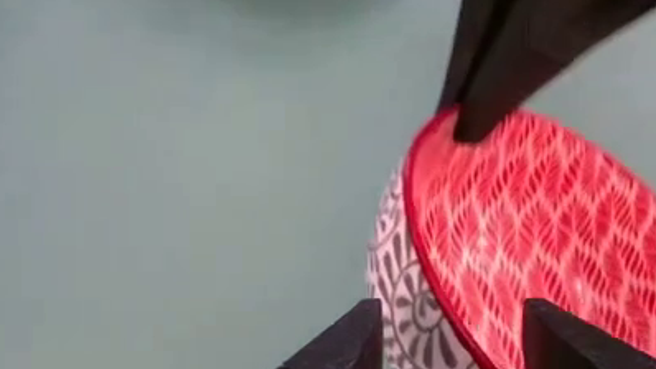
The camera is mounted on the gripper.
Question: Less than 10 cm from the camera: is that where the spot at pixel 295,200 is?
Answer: no

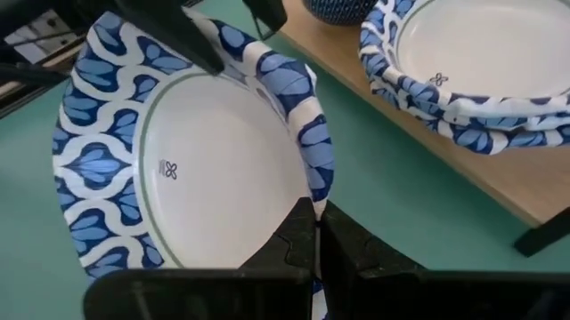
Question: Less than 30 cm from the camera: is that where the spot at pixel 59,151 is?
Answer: yes

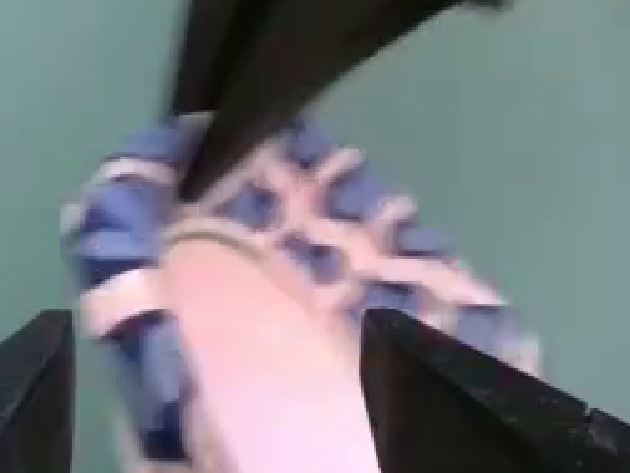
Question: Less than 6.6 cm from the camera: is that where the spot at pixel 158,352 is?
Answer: no

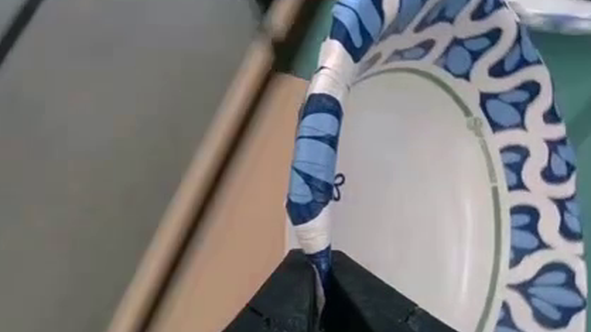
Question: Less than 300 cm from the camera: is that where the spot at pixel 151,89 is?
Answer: yes

